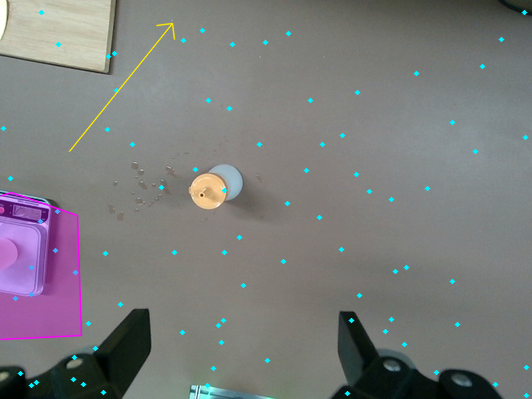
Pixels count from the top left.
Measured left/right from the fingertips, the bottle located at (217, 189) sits 0.061 m to the left.
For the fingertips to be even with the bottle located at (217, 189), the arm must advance 0.316 m.
